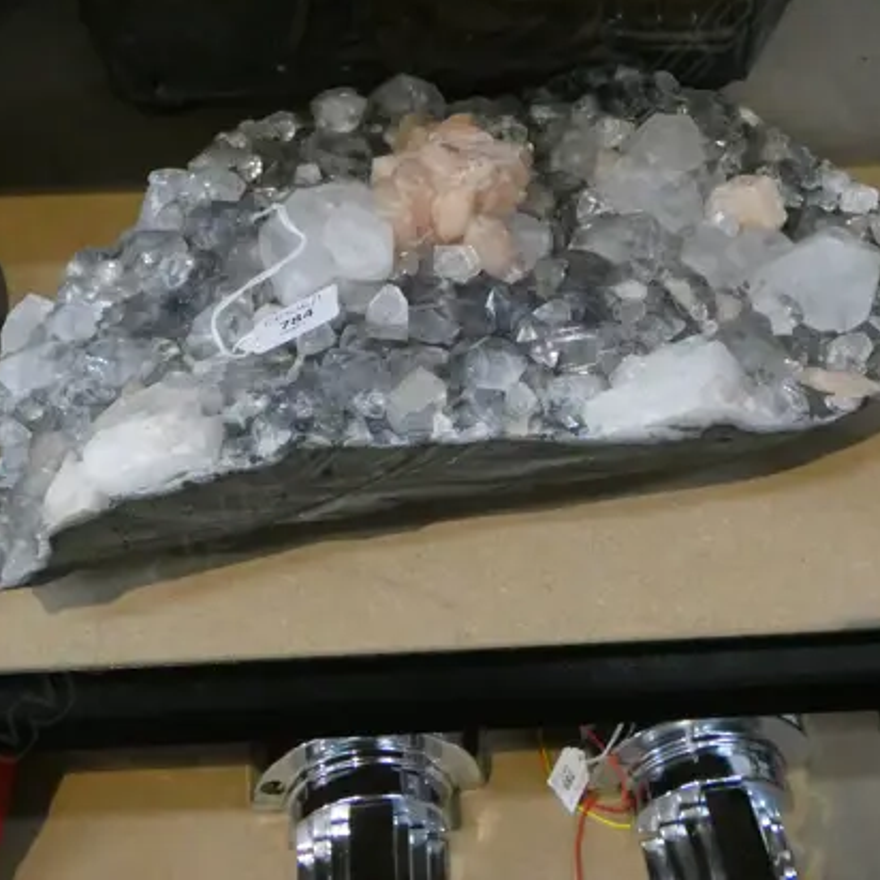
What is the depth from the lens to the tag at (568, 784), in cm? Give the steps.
Edge pixels: (585, 751), (559, 802)
True size parallel to the image plane ≈ 3.2 cm
Apparent size = √((585 - 559)² + (802 - 751)²) = 57 px
Focal length ≈ 1540 px
Depth = focal length · true size / apparent size = 1540 · 3.2 / 57 = 86.5 cm
